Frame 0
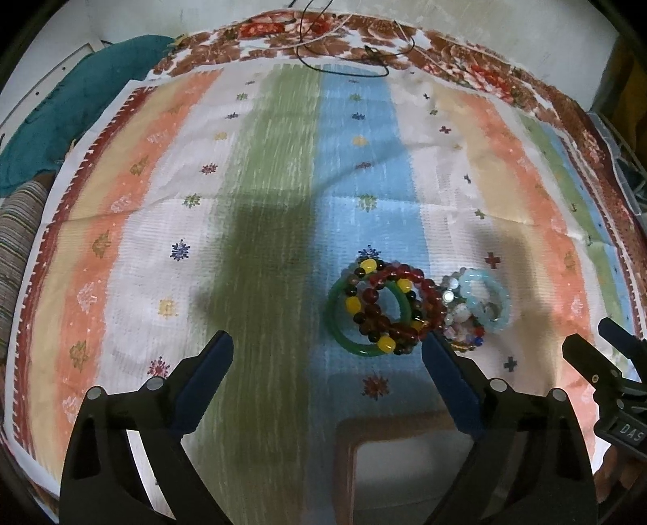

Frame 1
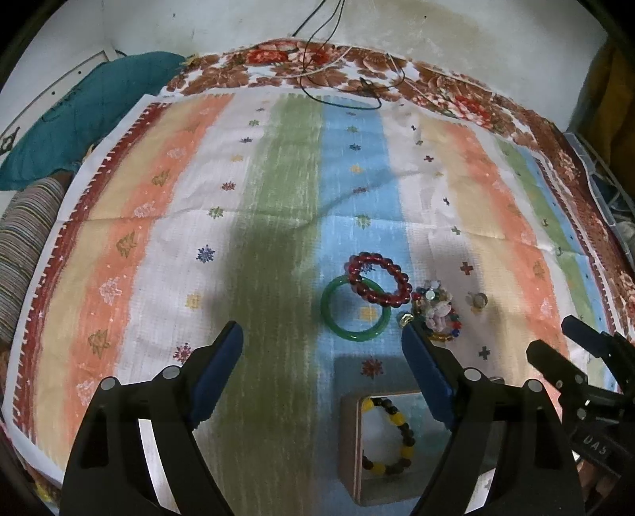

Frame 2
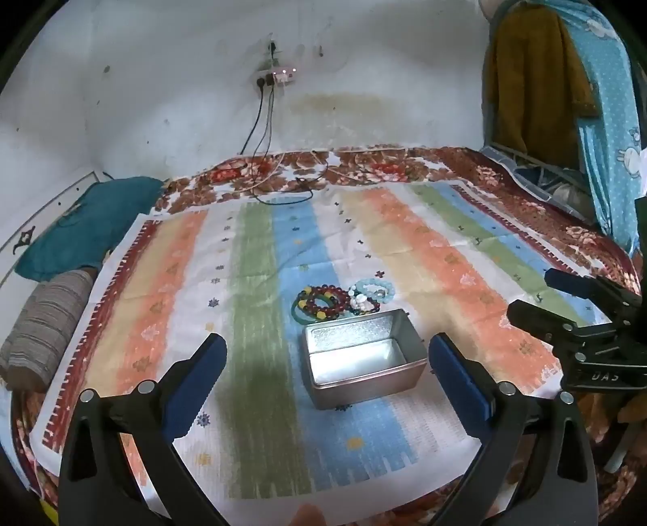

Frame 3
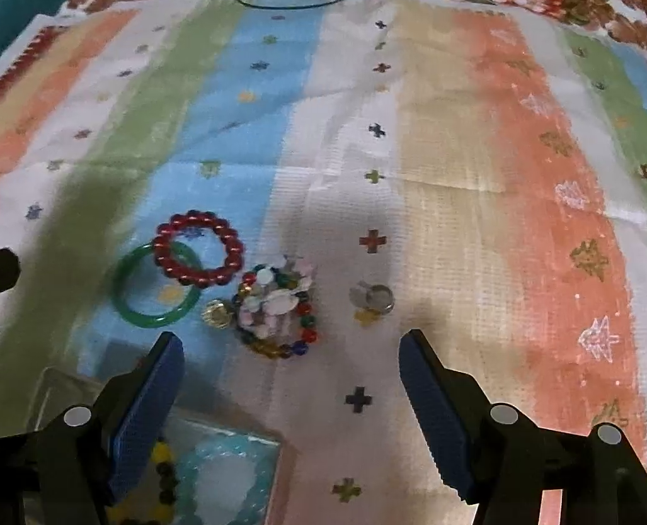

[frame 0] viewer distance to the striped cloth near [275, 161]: 271mm
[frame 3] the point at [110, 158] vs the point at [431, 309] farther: the point at [110, 158]
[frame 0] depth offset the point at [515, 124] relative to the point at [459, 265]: 166mm
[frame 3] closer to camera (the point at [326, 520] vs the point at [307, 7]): the point at [326, 520]
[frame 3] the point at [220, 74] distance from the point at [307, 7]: 199mm
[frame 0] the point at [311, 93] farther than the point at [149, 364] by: 174mm
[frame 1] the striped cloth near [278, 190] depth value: 322mm
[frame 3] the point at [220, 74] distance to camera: 403mm
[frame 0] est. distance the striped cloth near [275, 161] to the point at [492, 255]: 274mm
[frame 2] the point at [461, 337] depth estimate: 357mm
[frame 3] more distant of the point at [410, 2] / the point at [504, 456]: the point at [410, 2]
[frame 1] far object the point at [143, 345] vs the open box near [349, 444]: the point at [143, 345]
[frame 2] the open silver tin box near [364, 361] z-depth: 338mm
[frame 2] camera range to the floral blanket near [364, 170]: 961mm
